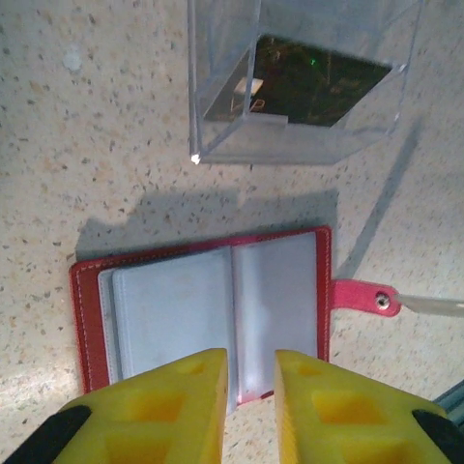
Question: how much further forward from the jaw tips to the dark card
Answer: 5 inches

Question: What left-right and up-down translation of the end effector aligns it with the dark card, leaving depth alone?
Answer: right 1 inch, up 2 inches

